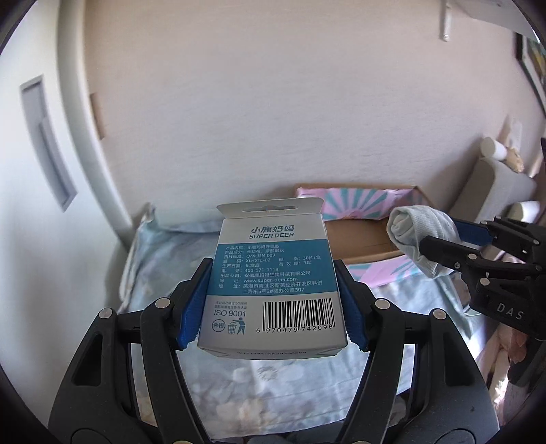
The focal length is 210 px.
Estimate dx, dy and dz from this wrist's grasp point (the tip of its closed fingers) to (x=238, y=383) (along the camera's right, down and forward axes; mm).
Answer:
(-53, 212, 115)

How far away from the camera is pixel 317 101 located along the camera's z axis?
0.308 meters

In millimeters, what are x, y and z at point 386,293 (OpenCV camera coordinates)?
(238, 153, 374)

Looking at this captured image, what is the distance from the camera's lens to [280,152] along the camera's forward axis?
0.374 metres

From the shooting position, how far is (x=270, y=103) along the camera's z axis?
31.3cm

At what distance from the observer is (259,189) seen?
427mm

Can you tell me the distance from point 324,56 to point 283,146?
0.596 feet

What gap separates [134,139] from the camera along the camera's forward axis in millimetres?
308

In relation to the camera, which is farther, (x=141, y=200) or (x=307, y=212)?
(x=141, y=200)

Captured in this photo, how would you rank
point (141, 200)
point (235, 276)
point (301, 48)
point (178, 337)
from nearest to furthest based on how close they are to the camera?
point (178, 337)
point (235, 276)
point (301, 48)
point (141, 200)

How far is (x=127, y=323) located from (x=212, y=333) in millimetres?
38

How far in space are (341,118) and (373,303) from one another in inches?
13.70

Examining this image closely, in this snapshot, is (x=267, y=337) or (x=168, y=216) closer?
(x=267, y=337)

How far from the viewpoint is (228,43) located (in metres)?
0.223

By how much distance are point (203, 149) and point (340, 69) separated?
0.276m

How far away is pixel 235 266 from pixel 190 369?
28.0 cm

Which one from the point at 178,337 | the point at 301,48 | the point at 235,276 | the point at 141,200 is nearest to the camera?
the point at 178,337

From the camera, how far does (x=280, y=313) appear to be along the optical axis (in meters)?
0.085

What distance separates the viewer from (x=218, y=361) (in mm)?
268

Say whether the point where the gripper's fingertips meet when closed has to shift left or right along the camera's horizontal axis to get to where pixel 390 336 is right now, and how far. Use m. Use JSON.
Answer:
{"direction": "right", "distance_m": 0.040}

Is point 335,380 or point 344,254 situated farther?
point 344,254

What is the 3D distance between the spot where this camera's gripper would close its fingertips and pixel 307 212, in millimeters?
46

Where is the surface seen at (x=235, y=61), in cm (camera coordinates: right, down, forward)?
(-5.6, -23.9, 24.6)

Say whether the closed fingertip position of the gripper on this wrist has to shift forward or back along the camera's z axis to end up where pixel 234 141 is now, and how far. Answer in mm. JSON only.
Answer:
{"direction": "forward", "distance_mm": 218}

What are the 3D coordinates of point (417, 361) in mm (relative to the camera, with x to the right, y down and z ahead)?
(56, 54, 52)

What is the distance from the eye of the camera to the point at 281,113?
12.77 inches

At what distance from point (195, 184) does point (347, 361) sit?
16.89 inches
